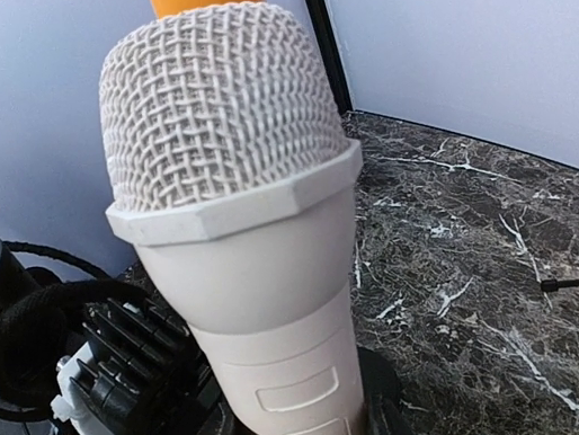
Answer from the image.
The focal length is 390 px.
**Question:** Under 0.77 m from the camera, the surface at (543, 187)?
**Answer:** Yes.

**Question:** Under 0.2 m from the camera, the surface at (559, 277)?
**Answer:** No.

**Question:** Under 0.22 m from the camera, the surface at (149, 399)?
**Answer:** Yes.

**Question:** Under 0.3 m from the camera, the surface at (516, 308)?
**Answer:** No.

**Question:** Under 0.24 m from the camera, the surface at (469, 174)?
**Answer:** No.

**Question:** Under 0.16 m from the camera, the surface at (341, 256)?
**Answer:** Yes.

